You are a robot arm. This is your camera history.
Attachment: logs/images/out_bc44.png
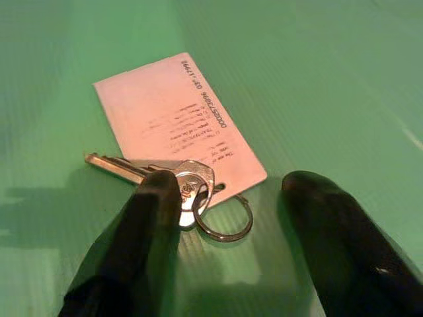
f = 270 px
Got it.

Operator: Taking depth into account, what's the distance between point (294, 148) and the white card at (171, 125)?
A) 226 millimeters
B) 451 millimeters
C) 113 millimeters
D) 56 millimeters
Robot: D
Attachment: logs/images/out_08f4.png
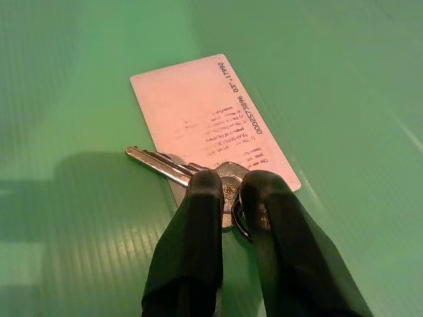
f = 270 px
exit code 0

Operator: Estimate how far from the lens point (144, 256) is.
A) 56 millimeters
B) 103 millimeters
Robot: B
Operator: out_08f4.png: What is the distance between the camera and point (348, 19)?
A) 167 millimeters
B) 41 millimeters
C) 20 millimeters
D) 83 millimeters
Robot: A
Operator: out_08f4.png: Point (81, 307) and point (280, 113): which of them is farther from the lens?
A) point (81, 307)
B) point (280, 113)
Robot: B
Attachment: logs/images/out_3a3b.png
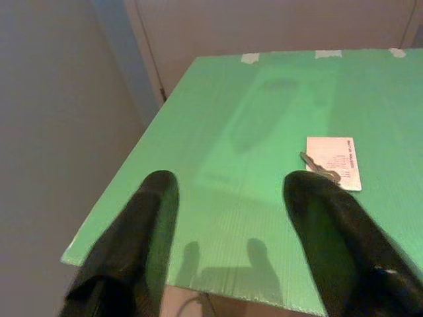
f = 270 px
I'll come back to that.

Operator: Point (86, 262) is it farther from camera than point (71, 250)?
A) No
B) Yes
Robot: A
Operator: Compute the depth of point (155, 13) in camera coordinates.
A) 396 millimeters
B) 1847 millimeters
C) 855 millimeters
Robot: C
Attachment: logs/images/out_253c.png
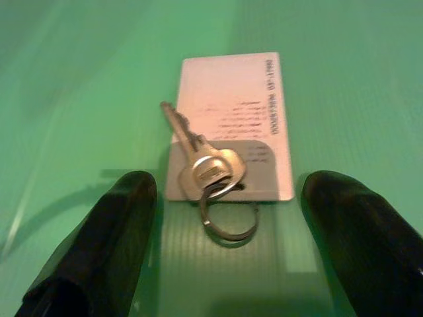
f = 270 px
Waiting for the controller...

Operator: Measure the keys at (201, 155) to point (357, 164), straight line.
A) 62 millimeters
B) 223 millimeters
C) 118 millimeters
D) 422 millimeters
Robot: A
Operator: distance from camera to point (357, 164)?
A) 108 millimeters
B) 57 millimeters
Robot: A
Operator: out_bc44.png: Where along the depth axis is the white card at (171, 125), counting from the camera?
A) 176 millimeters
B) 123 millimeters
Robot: B
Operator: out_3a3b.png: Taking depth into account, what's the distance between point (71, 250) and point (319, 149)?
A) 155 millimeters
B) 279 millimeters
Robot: B
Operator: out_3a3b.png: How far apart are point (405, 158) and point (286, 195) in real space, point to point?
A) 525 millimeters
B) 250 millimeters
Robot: B
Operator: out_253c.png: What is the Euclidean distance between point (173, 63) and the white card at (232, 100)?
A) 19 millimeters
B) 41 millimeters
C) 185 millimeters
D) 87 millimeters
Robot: B
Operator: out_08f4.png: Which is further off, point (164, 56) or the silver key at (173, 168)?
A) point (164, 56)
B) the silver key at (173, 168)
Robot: A
